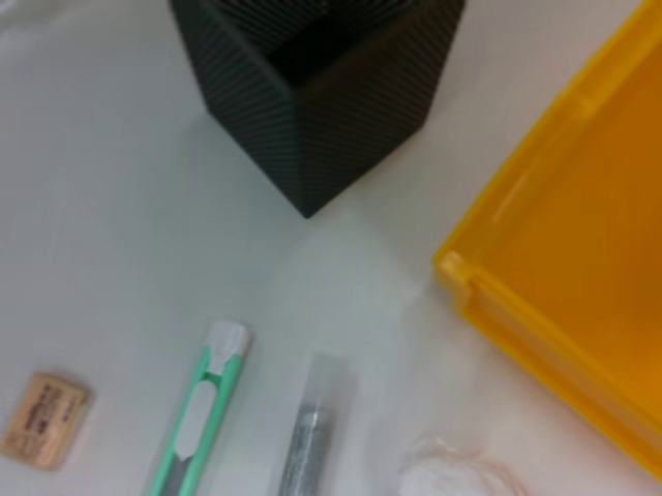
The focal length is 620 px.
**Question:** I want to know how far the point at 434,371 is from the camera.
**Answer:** About 253 mm

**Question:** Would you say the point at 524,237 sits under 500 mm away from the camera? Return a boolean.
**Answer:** True

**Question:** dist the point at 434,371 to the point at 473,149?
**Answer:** About 101 mm

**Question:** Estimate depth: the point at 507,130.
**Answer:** About 284 mm

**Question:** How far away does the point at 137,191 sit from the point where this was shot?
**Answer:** About 274 mm

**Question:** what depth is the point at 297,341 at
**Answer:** About 256 mm

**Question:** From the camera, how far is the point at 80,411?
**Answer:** About 245 mm

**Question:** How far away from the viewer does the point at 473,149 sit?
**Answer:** About 281 mm

